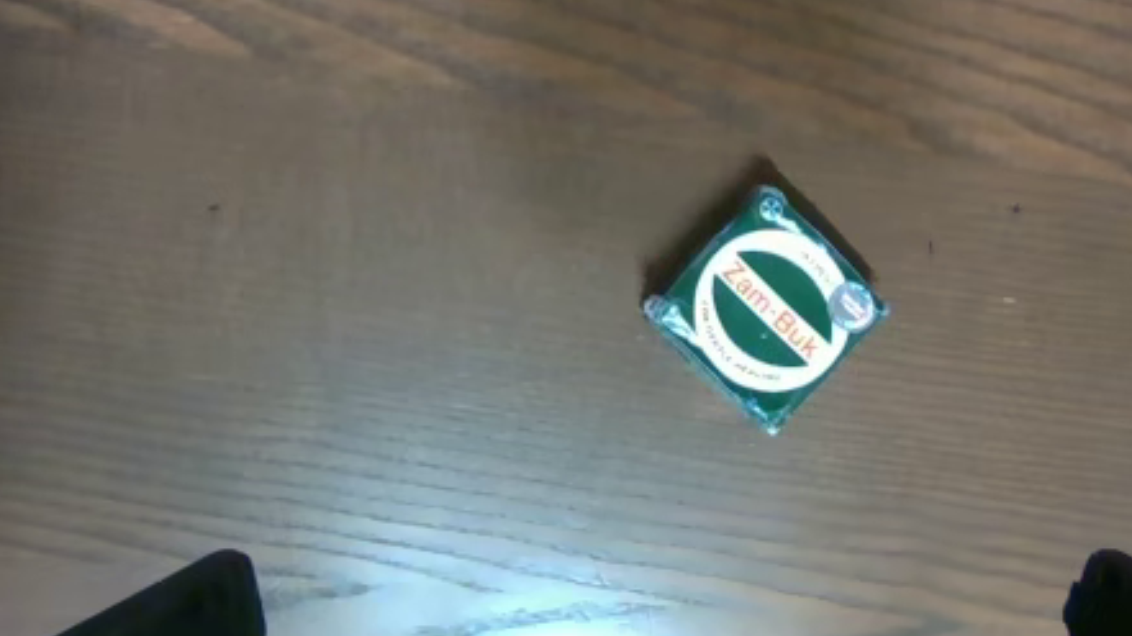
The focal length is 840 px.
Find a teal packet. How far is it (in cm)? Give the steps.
Pixel: (771, 306)
Opposite edges: (705, 372), (830, 244)
Apparent span = sqrt((830 - 705)**2 + (372 - 244)**2) = 179 px
Real span ~ 6.3 cm
Depth = focal length * real span / apparent span = 840 * 6.3 / 179 = 29.6 cm
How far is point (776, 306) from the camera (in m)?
0.291
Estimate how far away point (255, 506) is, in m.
0.292
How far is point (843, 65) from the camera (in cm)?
31.7
